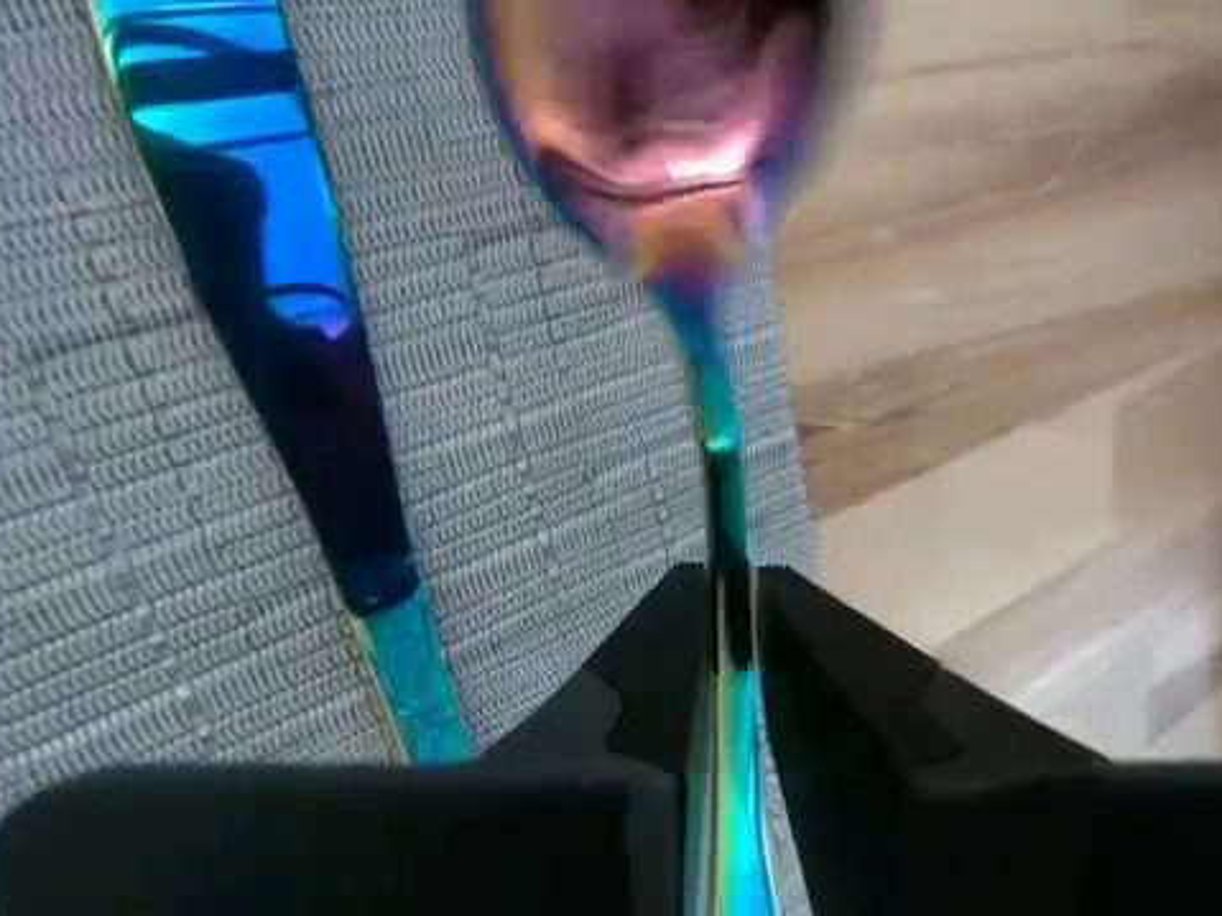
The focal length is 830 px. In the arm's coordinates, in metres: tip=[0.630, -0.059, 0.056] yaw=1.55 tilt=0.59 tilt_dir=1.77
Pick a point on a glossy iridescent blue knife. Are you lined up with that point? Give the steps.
Glossy iridescent blue knife: at (195, 49)
Spot straight below the gripper: (623, 546)
Error right in the picture ≈ -0.054 m
Error up in the picture ≈ 0.069 m
Picture right, in the arm's axes = (cos(yaw), sin(yaw)) = (cos(1.55), sin(1.55)) = (0.021, 1.000)
Picture up, in the arm's axes = (-sin(yaw), cos(yaw)) = (-1.000, 0.021)
Move = error right * picture right + error up * picture up = -0.054 * (0.021, 1.000) + 0.069 * (-1.000, 0.021) = (-0.070, -0.053) m
Goal = tip + move = (0.630, -0.059) + (-0.070, -0.053) = (0.560, -0.112) m
Distance to move = sqrt((-0.070)^2 + (-0.053)^2) = 0.088 m
Lined up (within 0.02 m)? 0.088 >= 0.02, so no
